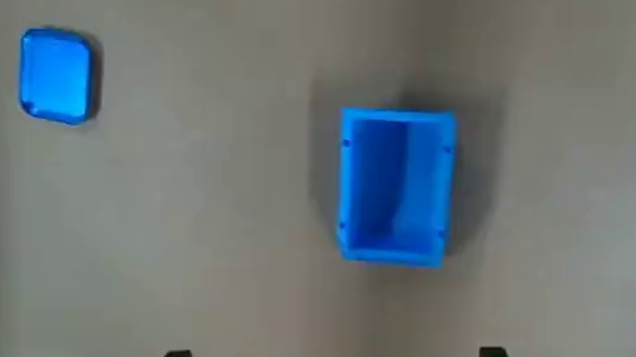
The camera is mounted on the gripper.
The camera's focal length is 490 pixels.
which side of the image does the blue box located at column 397, row 154 need to move toward to line up with the gripper? Left
down or up in the image to keep the gripper away from the blue box located at column 397, row 154? Down
